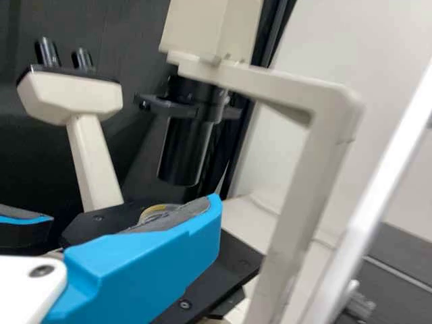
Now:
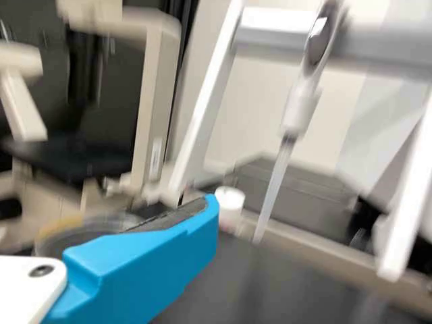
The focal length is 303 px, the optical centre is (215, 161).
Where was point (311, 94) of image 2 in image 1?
out of view
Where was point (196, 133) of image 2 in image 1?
[358, 259]
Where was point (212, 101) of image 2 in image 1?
[385, 209]
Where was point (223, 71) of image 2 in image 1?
[407, 165]
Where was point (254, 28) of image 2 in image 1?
out of view
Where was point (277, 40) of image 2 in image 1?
out of view
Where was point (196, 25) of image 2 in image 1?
[283, 43]
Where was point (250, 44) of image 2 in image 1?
out of view
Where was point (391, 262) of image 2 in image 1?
out of view
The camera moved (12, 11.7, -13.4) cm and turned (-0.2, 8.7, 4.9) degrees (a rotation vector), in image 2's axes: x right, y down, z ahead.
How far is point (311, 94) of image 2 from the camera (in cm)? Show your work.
In image 1: out of view, so can't triangulate
Depth by eye ≈ 33.7 cm
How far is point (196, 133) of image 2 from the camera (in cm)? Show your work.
In image 1: (358, 259)
Lens distortion: small
Without the rotation = (358, 259) rotated by (0.2, -8.7, -4.9) degrees = (312, 242)
Shift in x = 312 − 196 = 116 px
Pixels from centre = 312 − 215 = 97 px
Depth = (focal length × move right − pixels from centre × move ahead) ÷ shift = (303 × 12 − 97 × (-13.4)) ÷ 116 = (3636 − (-1299.8)) ÷ 116 = 4935.8 ÷ 116 = 42.6 cm
